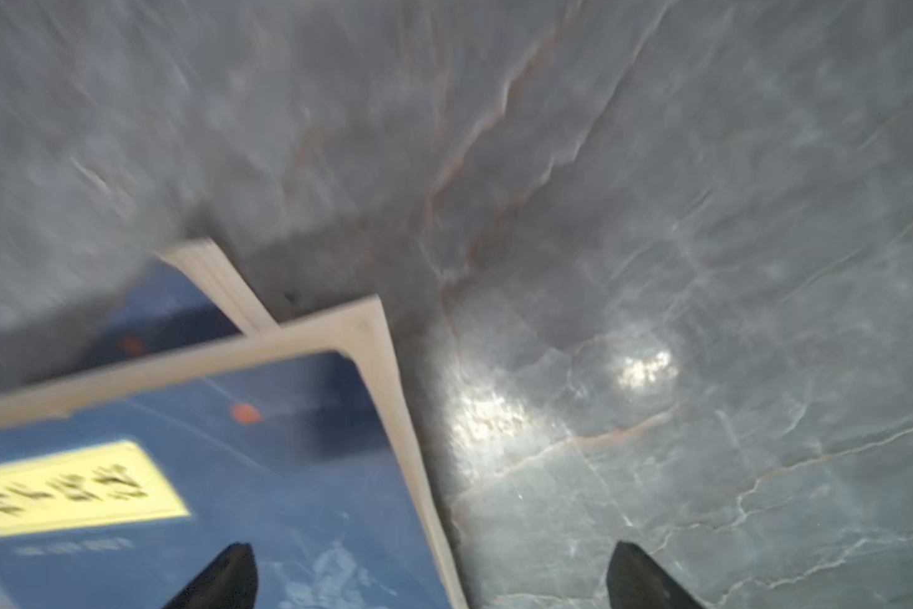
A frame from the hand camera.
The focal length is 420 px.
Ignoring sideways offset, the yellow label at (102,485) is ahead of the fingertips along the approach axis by 1.5 inches.
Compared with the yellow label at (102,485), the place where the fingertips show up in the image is lower.
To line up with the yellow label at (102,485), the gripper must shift left.
